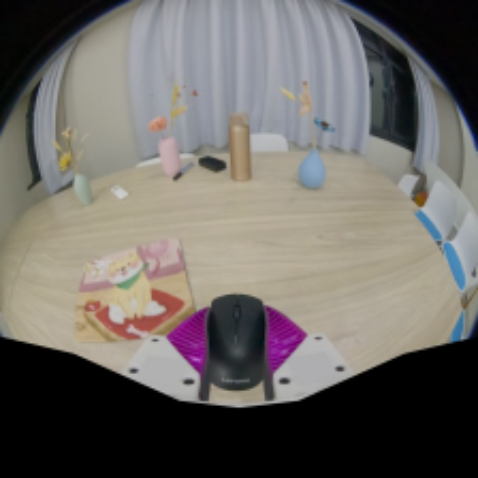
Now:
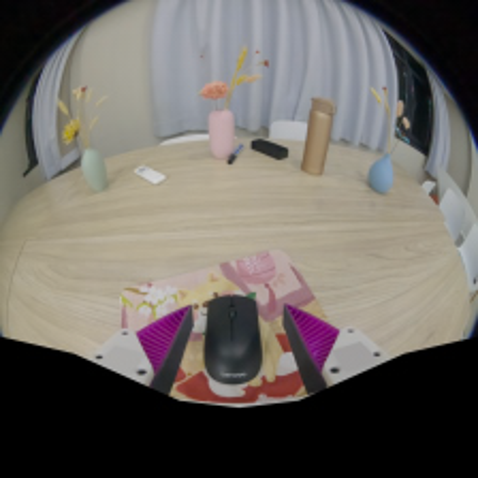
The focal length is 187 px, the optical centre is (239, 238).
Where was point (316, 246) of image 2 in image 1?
[206, 235]
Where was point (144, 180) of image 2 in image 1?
[114, 196]
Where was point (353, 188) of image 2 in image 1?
[277, 188]
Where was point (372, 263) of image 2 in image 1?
[257, 248]
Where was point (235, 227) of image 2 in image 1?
[156, 225]
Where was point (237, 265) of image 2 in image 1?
[146, 247]
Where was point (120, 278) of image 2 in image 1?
[87, 257]
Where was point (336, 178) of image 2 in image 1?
[263, 181]
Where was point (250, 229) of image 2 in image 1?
[164, 226]
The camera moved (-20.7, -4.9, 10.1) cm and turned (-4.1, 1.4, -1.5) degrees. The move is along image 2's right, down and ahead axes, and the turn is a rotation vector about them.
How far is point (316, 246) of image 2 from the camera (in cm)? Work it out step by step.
Same point in image 1: (206, 235)
Lens distortion: too large to triangulate
Estimated depth: about 29.1 cm
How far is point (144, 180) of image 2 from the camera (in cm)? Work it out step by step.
Same point in image 1: (114, 196)
Lens distortion: too large to triangulate
Estimated depth: about 43.9 cm
